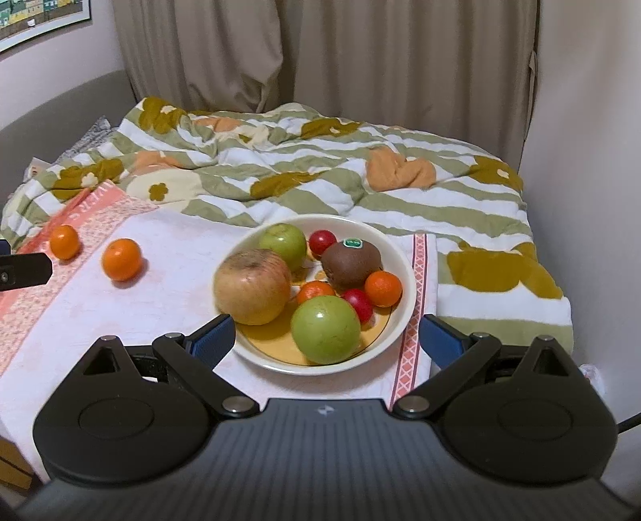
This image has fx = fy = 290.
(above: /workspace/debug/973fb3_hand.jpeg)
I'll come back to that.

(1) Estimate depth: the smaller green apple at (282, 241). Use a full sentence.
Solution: The estimated depth of the smaller green apple at (282, 241) from the camera is 29.8 cm.
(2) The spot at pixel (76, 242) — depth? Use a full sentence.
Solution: Relative to the camera, the spot at pixel (76, 242) sits at a depth of 35.5 cm.
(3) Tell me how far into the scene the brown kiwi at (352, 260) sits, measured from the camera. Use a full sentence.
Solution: The distance from the camera to the brown kiwi at (352, 260) is 28.9 cm.
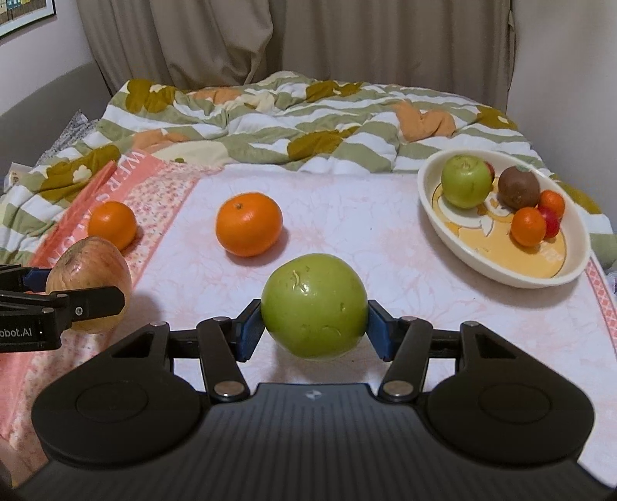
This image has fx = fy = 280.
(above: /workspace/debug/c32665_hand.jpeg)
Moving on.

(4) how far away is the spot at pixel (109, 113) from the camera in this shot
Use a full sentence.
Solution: Looking through the camera, the spot at pixel (109, 113) is about 85.6 cm away.
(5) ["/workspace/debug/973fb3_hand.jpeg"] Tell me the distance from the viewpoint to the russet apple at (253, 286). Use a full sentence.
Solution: From the lens, the russet apple at (253, 286) is about 24.0 cm away.
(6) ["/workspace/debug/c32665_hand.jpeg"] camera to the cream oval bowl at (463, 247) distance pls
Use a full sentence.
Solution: Measured from the camera, the cream oval bowl at (463, 247) is 19.5 cm away.
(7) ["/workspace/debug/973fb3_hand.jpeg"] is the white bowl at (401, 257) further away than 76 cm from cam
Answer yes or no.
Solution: No.
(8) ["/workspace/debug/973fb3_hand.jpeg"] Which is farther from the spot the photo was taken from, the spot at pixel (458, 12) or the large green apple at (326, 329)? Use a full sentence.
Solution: Comparing how far the spot at pixel (458, 12) and the large green apple at (326, 329) are from the camera, the farther is the spot at pixel (458, 12).
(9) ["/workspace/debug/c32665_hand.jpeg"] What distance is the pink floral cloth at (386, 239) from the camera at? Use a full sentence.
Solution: Looking through the camera, the pink floral cloth at (386, 239) is about 25.3 cm away.
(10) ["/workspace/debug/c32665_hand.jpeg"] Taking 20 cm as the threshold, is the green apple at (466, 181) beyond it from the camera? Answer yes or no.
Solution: Yes.
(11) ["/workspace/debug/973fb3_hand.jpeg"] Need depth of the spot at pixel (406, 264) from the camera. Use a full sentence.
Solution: From the lens, the spot at pixel (406, 264) is about 29.5 cm away.
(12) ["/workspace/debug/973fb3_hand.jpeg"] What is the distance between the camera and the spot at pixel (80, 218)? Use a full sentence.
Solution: The distance from the camera to the spot at pixel (80, 218) is 44.1 cm.
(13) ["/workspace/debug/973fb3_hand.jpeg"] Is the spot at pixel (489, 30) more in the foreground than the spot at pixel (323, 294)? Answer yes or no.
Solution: No.
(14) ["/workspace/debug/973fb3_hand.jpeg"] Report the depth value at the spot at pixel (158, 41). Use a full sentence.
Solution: The spot at pixel (158, 41) sits 117.2 cm from the camera.
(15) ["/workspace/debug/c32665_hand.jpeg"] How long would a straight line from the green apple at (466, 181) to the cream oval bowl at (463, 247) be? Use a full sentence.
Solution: Measured point to point, the green apple at (466, 181) and the cream oval bowl at (463, 247) are 7.9 cm apart.
